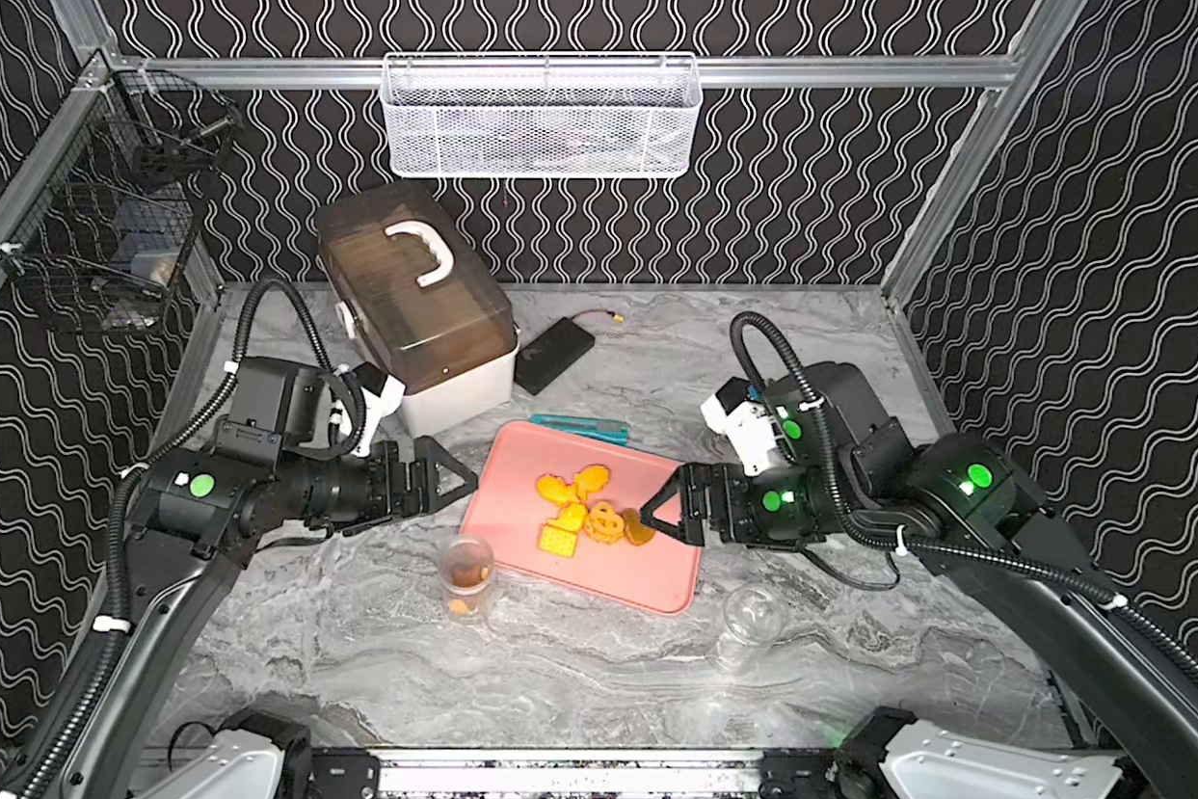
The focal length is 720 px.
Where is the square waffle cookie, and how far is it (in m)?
(550, 539), 0.927 m
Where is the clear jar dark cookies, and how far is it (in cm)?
(467, 569), 85.1 cm
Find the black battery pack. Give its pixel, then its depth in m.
(559, 345), 1.122 m
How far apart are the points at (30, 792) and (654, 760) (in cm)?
61.4
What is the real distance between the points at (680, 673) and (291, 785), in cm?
44.2
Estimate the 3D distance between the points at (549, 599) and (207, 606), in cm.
51.0
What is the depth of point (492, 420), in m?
1.056
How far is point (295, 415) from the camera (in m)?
0.552
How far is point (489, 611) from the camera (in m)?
0.883
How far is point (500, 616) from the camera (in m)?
0.882
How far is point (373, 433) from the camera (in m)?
0.627
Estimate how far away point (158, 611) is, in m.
0.436
